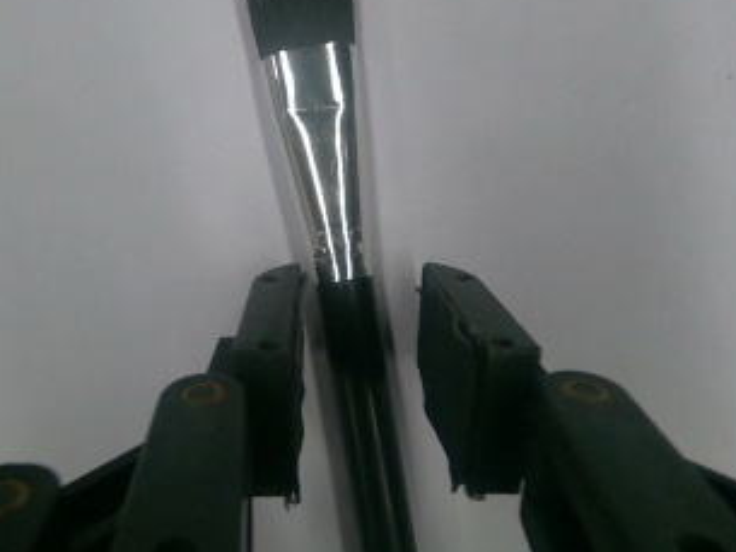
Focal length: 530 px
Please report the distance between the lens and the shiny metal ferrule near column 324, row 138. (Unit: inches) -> 3.5
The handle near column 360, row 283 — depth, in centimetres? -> 9.5
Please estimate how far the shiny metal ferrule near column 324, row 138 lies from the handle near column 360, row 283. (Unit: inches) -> 1.0
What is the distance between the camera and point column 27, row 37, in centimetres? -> 10.5
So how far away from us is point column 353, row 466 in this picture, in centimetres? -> 9.9
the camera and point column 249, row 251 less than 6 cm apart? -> Nope.
